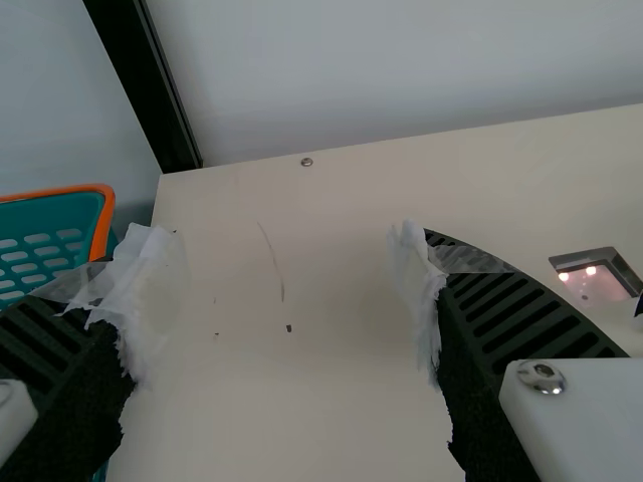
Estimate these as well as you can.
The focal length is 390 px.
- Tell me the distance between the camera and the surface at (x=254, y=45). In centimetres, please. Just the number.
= 40.4
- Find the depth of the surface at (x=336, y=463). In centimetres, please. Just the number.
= 25.2
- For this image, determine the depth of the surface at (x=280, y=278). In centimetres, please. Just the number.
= 34.2
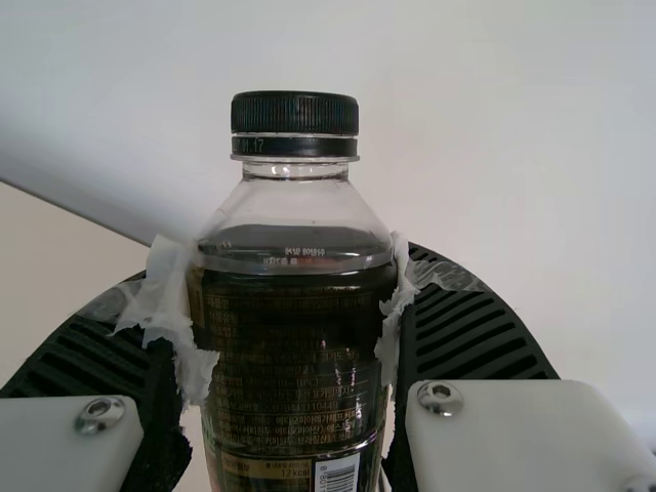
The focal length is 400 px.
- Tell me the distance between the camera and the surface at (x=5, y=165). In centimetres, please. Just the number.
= 39.9
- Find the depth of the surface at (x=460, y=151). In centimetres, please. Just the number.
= 44.7
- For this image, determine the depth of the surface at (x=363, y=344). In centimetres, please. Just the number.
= 9.8
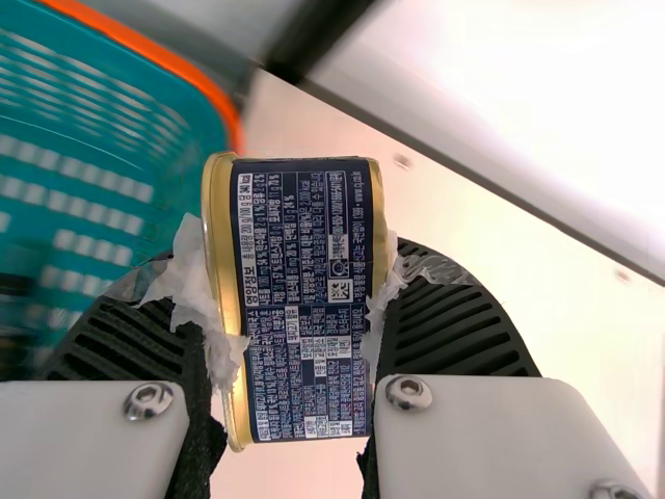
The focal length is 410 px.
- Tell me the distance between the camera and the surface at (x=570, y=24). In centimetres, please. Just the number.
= 29.0
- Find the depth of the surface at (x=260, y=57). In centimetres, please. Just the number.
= 38.4
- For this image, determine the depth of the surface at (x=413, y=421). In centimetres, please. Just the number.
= 6.4
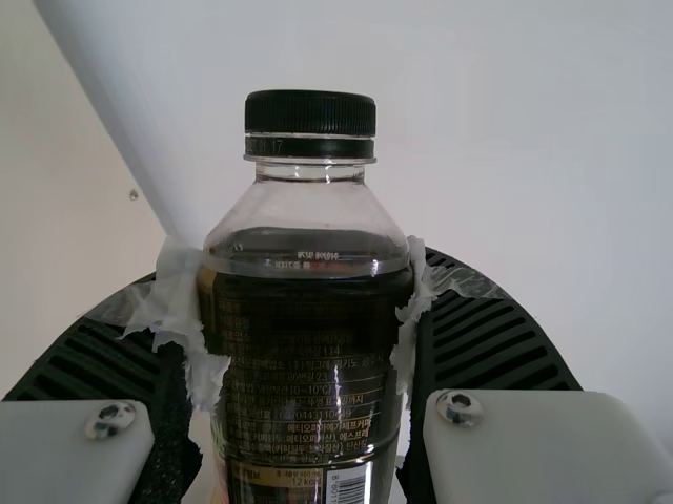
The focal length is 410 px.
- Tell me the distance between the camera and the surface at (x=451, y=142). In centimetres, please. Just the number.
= 47.3
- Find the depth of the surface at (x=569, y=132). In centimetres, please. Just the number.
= 45.1
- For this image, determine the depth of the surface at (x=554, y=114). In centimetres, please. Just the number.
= 43.6
